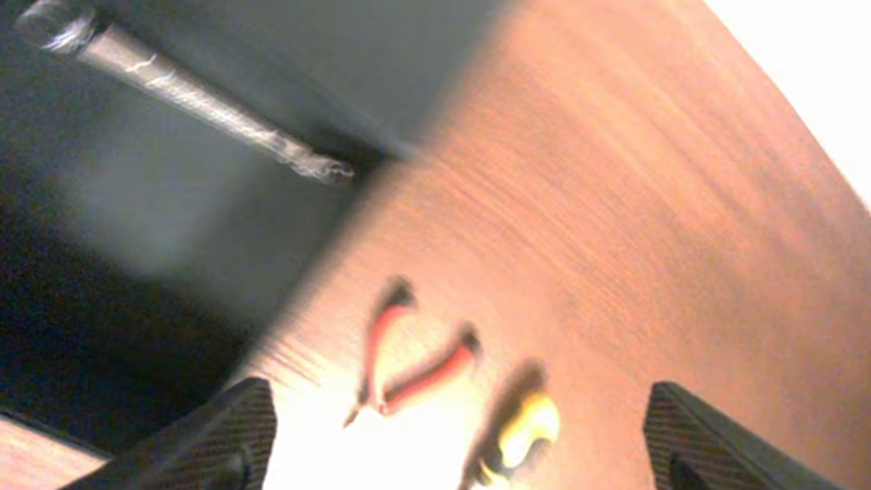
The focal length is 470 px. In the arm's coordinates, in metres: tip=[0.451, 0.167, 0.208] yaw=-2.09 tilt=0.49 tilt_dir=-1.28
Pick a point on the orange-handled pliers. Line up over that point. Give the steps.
Orange-handled pliers: at (426, 380)
Where the gripper would land: (344, 260)
Error right in the image ≈ 0.054 m
Error up in the image ≈ -0.086 m
Image right, in the arm's axes = (cos(yaw), sin(yaw)) = (cos(-2.09), sin(-2.09)) = (-0.496, -0.868)
Image up, in the arm's axes = (-sin(yaw), cos(yaw)) = (0.868, -0.496)
Move = error right · image right + error up · image up = 0.054 · (-0.496, -0.868) + (-0.086) · (0.868, -0.496) = (-0.101, -0.004) m
New position = tip + move = (0.451, 0.167) + (-0.101, -0.004) = (0.350, 0.163) m
Distance to move = √((-0.101)² + (-0.004)²) = 0.101 m
Already lined up (within 0.02 m)? 0.101 ≥ 0.02, so no
